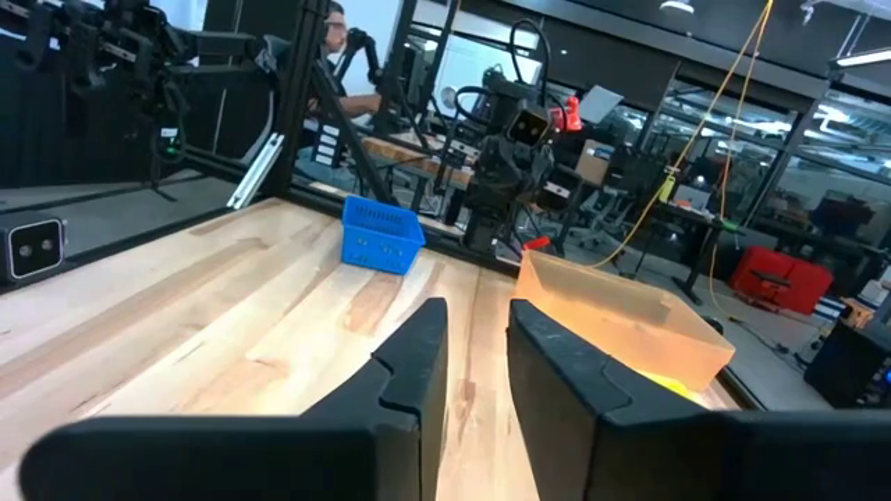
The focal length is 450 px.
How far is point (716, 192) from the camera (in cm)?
418.7
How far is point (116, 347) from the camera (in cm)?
33.5
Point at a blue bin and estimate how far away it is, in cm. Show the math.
Location: (384, 241)
Edges: (344, 228), (420, 247)
Apparent size = √((420 - 344)² + (247 - 228)²) = 78 px
Real size ≈ 10.2 cm
Distance = focal length × real size / apparent size = 450 × 10.2 / 78 = 58.8 cm
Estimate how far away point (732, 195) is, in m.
4.197
